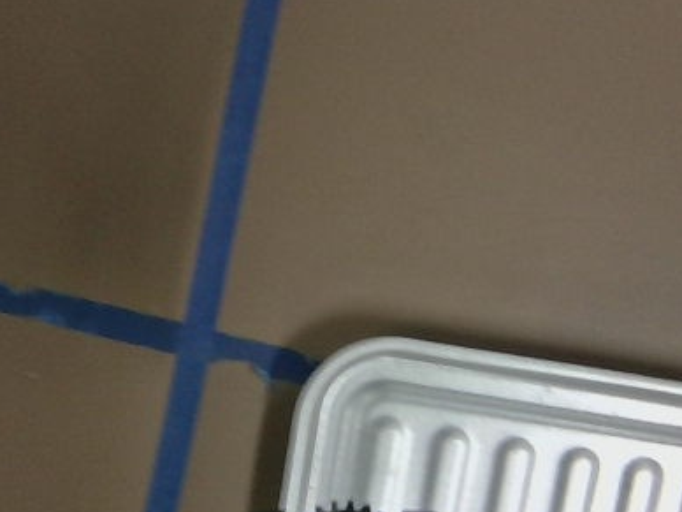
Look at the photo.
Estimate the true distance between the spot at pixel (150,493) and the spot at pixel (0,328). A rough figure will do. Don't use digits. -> Three inches.
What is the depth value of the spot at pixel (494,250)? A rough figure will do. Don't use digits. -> Ten inches.
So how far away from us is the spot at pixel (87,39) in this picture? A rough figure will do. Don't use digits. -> Nine inches.
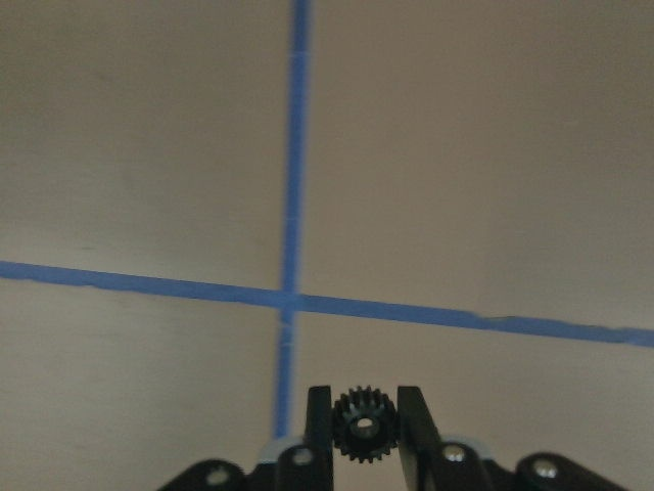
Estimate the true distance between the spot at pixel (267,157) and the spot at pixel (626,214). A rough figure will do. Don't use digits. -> Eight inches.
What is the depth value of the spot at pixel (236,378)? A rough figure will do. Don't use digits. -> Eleven inches.
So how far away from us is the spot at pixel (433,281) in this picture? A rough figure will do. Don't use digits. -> Ten inches.
